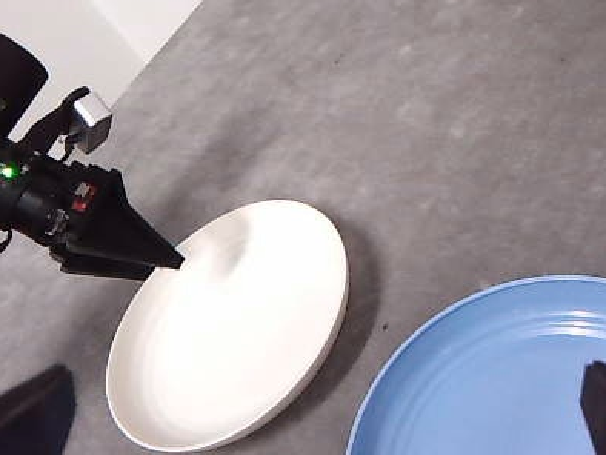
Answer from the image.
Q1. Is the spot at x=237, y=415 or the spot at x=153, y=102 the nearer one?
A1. The spot at x=237, y=415

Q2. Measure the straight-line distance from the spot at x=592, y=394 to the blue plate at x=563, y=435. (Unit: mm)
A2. 242 millimetres

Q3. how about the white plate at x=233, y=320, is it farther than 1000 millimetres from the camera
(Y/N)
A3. N

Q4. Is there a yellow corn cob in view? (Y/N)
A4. N

